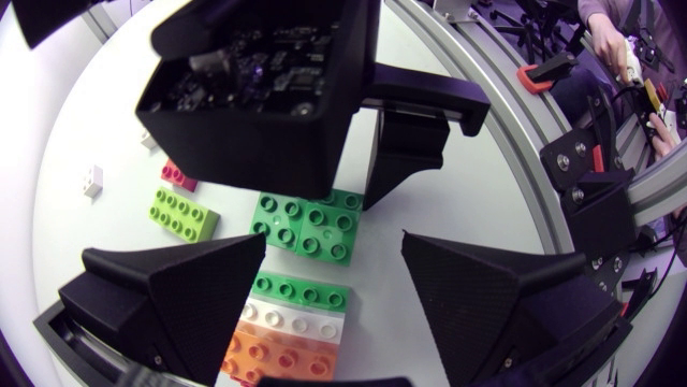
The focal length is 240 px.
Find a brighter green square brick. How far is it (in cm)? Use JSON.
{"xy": [280, 210], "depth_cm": 14.2}
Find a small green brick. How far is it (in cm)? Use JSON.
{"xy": [175, 213], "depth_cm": 16.8}
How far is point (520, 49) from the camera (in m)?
1.173
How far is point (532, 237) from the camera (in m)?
0.152
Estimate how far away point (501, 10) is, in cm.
133.8
